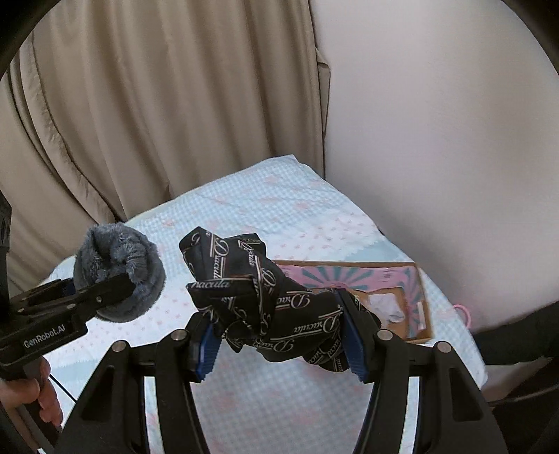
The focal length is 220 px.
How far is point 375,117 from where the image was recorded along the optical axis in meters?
0.56

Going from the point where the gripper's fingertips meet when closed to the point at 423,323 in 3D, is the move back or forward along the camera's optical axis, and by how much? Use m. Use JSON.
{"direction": "forward", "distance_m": 0.173}

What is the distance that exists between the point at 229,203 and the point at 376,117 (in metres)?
0.57

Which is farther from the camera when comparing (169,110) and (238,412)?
(169,110)

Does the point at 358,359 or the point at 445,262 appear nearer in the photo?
the point at 358,359

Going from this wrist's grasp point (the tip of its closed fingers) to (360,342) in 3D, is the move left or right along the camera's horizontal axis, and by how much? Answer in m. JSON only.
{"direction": "right", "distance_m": 0.029}

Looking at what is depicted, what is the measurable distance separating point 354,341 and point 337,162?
927 mm

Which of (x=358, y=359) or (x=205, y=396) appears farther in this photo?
(x=205, y=396)

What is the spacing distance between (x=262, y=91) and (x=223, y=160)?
0.35 meters

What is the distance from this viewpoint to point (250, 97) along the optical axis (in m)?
0.70

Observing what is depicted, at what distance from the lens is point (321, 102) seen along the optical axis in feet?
2.42

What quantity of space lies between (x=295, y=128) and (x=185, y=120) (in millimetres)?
486

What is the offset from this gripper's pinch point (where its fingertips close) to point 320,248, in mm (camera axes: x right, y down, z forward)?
(102, -13, 428)

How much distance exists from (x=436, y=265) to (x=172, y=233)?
2.878ft

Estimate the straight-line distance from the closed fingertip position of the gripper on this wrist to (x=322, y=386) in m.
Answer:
0.33

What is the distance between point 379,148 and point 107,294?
0.75m

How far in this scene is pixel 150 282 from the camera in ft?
0.41

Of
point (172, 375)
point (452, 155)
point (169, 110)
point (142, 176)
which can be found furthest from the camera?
point (142, 176)

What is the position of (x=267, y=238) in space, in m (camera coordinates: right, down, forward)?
(-0.040, -0.003, 0.609)

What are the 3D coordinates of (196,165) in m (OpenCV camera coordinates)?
(-0.370, -0.326, 0.840)

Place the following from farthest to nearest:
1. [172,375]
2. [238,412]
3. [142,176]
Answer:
[142,176] → [238,412] → [172,375]

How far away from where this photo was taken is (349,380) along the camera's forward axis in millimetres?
335

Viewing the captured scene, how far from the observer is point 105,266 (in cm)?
11.0

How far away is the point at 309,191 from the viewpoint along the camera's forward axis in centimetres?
71.9

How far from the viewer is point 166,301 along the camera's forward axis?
0.51 meters

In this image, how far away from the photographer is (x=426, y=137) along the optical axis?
0.42 metres

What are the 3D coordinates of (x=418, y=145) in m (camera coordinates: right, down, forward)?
(0.379, -0.260, 0.457)
